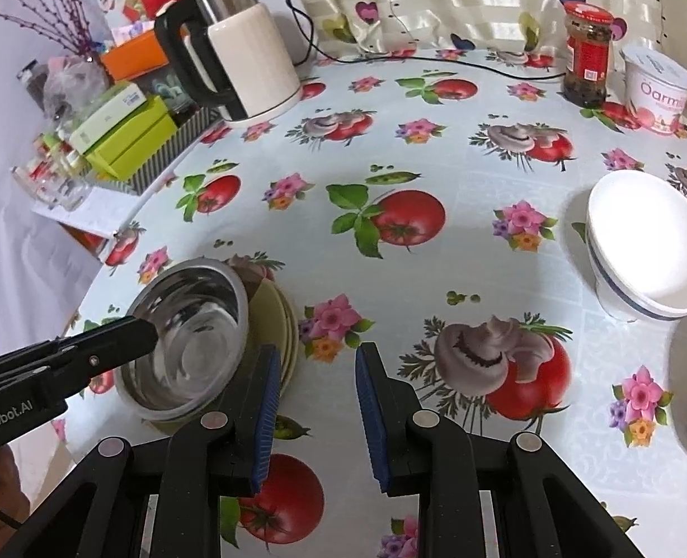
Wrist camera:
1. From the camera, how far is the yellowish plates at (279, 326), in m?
That's 0.236 metres.
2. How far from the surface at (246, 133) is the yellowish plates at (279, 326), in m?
Somewhere around 0.368 metres.
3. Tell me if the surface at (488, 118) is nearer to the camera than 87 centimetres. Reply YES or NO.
YES
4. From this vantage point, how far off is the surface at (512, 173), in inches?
The depth is 11.8 inches.
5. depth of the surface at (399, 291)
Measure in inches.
10.4 inches from the camera.
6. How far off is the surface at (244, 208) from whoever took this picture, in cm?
That's 37.5 centimetres.
